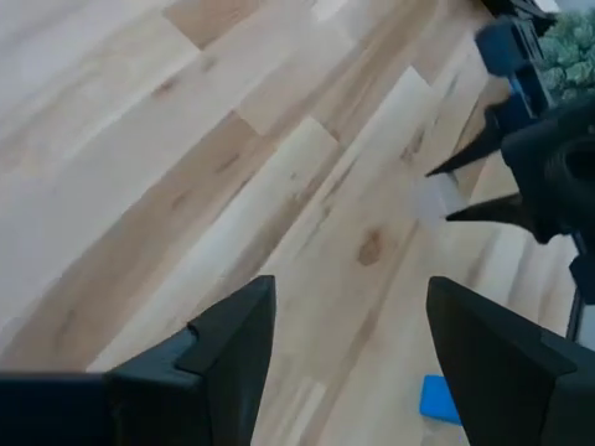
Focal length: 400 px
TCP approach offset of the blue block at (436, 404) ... 14.2 cm.
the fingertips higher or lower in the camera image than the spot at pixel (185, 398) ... Higher.
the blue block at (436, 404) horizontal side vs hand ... Right.
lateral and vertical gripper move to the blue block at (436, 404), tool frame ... Right by 7.6 cm / down by 17.4 cm.
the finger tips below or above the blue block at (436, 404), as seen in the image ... Above.
